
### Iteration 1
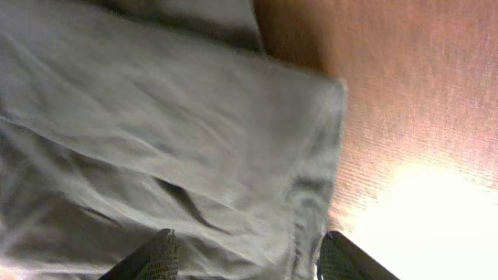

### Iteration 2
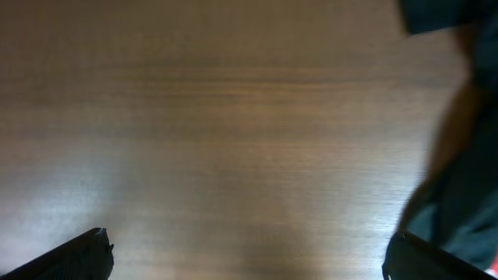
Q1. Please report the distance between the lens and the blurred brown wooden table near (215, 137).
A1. about 40.1 centimetres

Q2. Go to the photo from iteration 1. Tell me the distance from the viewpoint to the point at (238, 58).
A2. about 15.2 centimetres

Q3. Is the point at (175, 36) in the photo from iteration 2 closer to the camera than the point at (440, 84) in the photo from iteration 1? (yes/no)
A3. no

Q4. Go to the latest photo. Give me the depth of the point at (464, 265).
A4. about 6.9 centimetres

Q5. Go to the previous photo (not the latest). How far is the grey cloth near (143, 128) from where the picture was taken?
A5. about 18.4 centimetres

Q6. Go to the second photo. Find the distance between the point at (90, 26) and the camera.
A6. about 39.8 centimetres

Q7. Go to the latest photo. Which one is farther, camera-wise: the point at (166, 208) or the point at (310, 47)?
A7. the point at (166, 208)

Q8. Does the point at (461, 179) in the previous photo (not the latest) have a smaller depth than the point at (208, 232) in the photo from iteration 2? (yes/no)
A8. yes

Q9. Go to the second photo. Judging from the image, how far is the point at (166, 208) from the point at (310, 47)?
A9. about 29.8 centimetres

